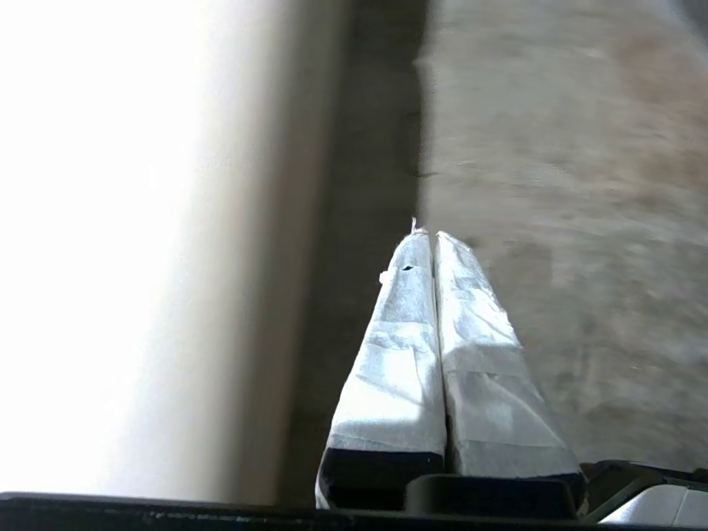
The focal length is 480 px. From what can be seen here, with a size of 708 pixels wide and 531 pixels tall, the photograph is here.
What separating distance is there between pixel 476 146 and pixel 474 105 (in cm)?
6.2

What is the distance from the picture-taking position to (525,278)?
64.2 cm

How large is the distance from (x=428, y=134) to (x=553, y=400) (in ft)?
1.32

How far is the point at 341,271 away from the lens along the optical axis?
0.65m

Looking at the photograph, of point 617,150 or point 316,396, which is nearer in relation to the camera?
point 316,396

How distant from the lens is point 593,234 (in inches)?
25.59

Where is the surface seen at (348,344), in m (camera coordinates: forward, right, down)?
(0.628, -0.006, 0.104)

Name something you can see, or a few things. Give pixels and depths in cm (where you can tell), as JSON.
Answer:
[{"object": "sofa", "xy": [61, 258]}, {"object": "carpet", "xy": [613, 220], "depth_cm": 65.3}]

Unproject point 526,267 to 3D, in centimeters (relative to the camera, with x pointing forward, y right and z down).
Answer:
(64.4, 23.8, 0.3)

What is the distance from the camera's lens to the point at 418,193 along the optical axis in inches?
26.17

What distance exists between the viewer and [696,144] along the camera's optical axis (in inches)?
26.36

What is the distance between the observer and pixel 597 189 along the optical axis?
26.03 inches

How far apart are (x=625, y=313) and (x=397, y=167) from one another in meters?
0.37

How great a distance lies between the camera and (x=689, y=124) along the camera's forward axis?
67.5cm

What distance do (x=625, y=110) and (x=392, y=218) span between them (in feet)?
1.26

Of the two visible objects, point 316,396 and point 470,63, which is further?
point 470,63

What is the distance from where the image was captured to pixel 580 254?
0.65 meters
